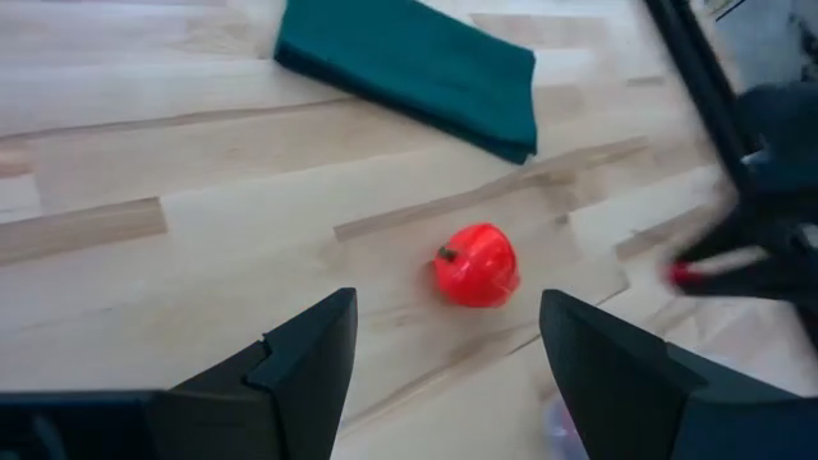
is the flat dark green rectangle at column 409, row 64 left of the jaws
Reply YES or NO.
YES
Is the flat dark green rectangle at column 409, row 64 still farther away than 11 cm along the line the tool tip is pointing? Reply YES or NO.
YES
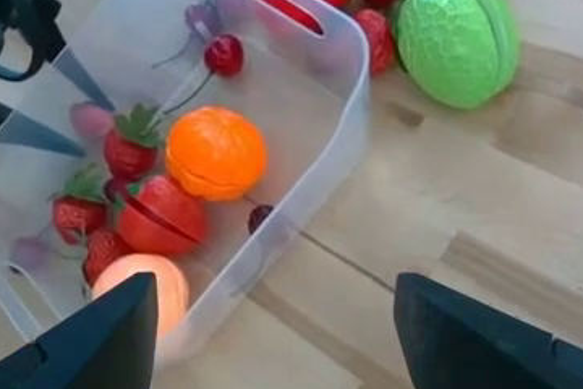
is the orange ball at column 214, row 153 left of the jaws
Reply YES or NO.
YES
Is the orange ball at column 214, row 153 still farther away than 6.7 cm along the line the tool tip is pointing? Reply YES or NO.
YES
